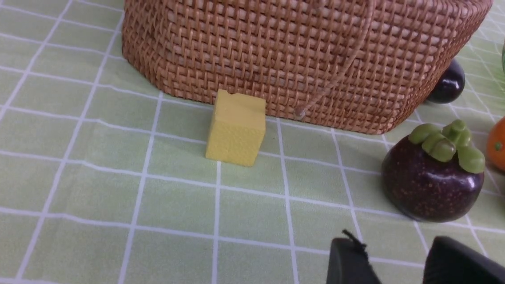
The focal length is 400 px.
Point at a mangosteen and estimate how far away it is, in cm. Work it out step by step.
Pixel: (433, 186)
Edges: (427, 123), (439, 222)
Size in the image = √((439 − 427)² + (222 − 123)²) = 100 px
Actual size ≈ 6.8 cm
Distance = focal length × actual size / size in the image = 400 × 6.8 / 100 = 27.2 cm
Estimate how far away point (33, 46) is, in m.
0.327
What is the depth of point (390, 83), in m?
0.297
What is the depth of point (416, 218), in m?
0.287
